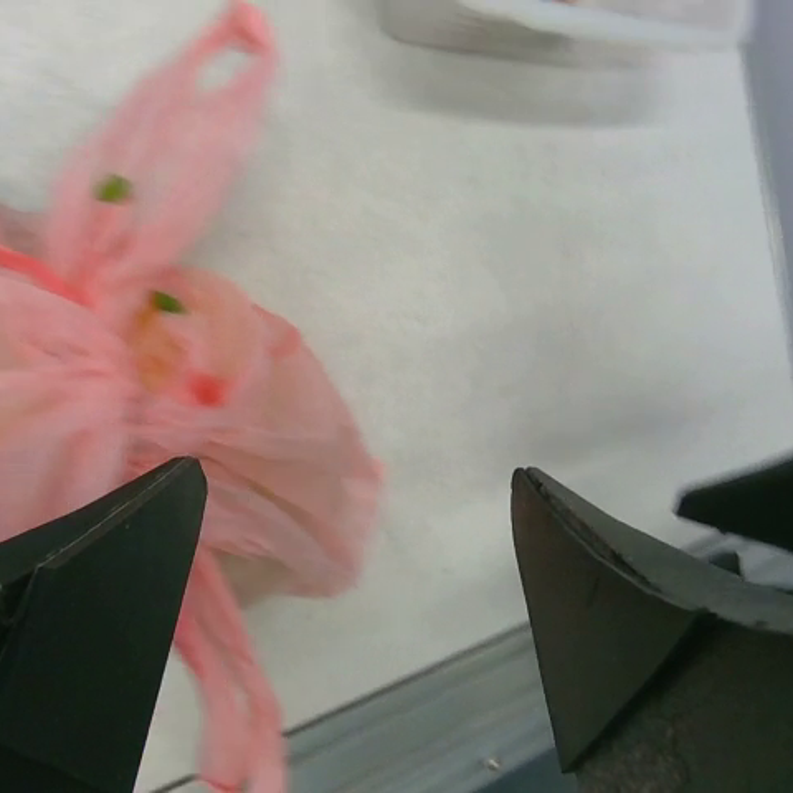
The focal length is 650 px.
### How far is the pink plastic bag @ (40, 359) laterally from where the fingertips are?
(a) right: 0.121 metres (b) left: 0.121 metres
b

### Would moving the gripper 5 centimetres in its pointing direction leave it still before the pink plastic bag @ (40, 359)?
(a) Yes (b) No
a

